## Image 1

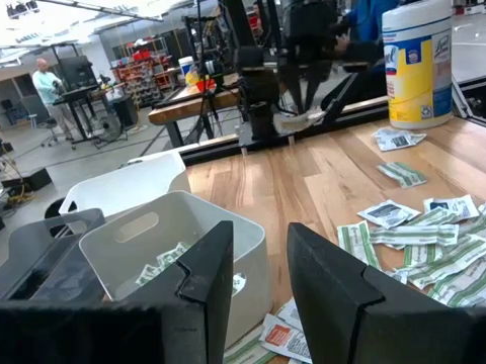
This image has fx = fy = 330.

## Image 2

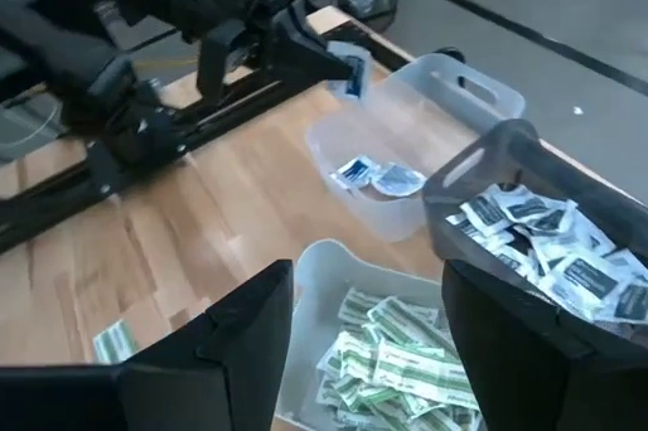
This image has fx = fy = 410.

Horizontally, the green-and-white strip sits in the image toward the left.
